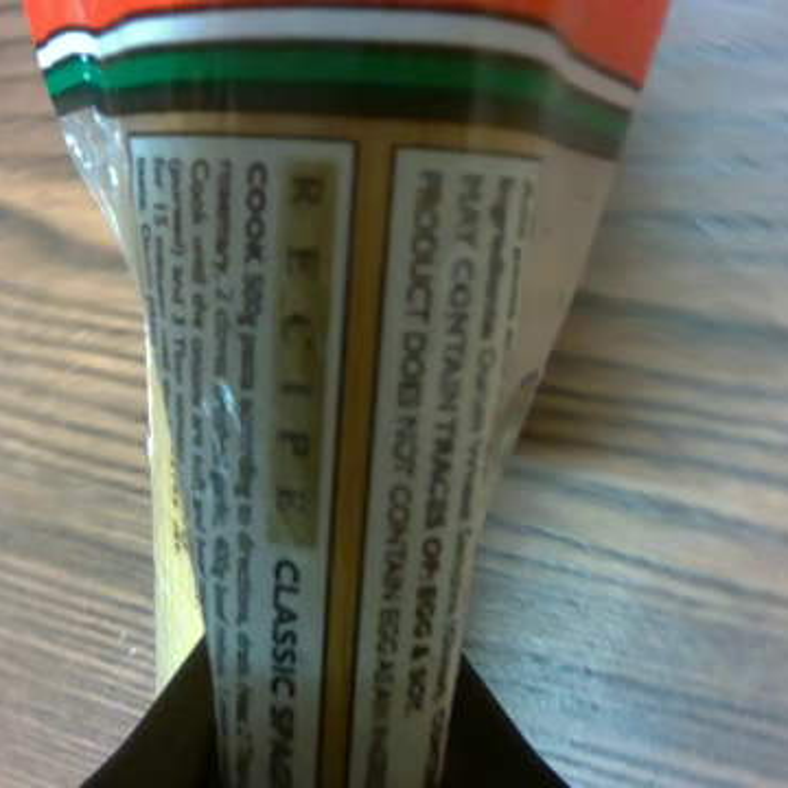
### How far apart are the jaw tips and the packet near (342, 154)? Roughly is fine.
Right now, the packet near (342, 154) is 3 in from the gripper tips.

